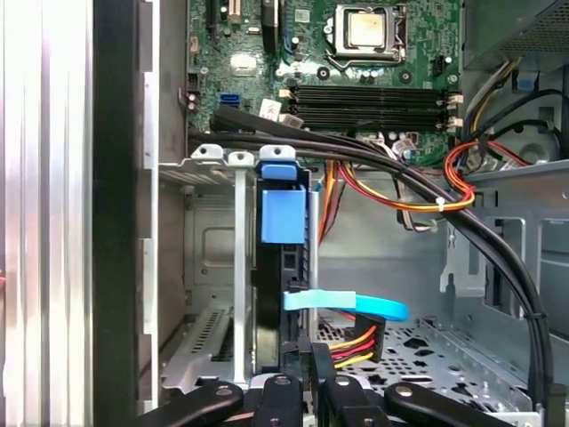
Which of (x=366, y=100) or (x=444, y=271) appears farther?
(x=366, y=100)

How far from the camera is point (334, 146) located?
0.247 m

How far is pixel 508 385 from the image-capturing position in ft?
0.673

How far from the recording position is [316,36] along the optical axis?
1.027ft

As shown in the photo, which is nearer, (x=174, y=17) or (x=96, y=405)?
(x=96, y=405)

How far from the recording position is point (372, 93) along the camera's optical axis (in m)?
0.310

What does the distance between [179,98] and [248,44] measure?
0.272ft

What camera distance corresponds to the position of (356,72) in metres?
0.314

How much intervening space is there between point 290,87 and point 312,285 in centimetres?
18.6

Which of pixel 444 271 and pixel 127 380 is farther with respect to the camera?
pixel 444 271

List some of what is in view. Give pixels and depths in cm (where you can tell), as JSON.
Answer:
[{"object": "red-yellow-black power plug", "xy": [356, 342]}, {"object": "light blue data cable", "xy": [347, 305]}, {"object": "disk", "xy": [283, 223], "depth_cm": 17.3}]

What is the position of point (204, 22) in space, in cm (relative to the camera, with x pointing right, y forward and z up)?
(-7.0, 30.7, 17.2)

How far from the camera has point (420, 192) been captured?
10.08 inches

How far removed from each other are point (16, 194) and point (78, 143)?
0.073m

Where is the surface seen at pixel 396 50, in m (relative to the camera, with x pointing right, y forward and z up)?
(0.101, 0.313, 0.150)

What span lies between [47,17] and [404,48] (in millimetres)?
326

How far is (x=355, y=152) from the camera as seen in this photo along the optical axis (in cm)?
25.1

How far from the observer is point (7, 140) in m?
0.318
